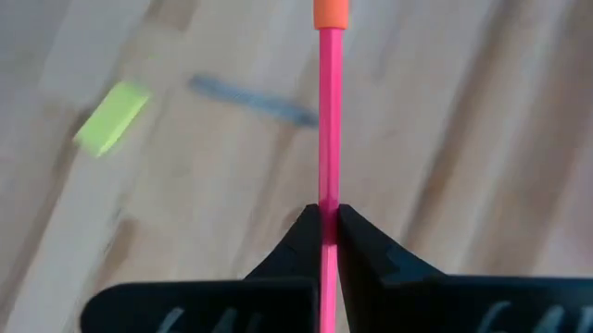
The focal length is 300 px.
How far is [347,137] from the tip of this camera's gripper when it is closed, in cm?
9.7

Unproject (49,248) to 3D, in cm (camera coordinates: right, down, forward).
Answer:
(-16.7, 5.4, 19.6)

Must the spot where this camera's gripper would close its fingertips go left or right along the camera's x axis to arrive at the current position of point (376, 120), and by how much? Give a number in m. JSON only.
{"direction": "right", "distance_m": 0.038}

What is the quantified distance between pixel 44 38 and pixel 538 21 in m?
0.33

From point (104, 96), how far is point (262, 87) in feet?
0.35

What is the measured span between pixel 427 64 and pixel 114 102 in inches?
8.16

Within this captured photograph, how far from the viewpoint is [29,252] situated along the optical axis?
0.645 ft

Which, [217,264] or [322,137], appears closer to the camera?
[322,137]

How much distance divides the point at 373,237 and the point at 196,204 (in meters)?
0.15

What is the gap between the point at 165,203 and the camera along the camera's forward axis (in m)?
0.20

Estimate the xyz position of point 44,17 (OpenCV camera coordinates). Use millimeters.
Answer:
(-173, -101, 199)

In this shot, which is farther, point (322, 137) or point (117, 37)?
point (117, 37)

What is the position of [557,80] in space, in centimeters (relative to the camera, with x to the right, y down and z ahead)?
(16.8, -5.8, 19.6)

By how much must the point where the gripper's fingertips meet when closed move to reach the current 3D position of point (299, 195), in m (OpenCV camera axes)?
(-0.012, 0.000, 0.087)

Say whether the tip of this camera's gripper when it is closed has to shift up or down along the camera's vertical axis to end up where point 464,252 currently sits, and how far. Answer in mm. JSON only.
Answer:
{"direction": "down", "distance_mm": 37}

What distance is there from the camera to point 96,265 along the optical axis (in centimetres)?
19.6

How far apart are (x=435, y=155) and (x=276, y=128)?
105 millimetres

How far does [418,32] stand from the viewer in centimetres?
19.7

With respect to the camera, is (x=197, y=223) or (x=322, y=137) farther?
(x=197, y=223)

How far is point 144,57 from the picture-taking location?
19.8 cm

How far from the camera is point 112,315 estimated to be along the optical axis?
0.118 ft

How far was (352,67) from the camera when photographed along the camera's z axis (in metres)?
0.20

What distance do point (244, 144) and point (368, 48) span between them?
0.10 metres

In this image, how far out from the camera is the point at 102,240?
0.20 meters

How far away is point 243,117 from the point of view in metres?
0.20
